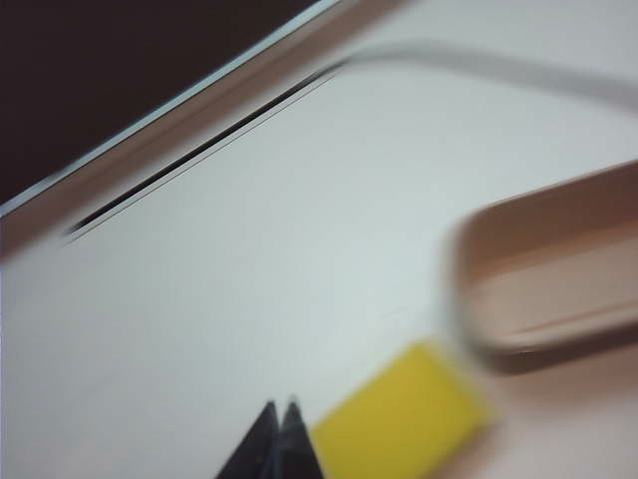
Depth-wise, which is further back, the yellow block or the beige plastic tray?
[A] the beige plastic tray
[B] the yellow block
[A] the beige plastic tray
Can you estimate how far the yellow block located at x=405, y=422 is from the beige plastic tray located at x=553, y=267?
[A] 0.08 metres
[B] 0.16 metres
[B] 0.16 metres
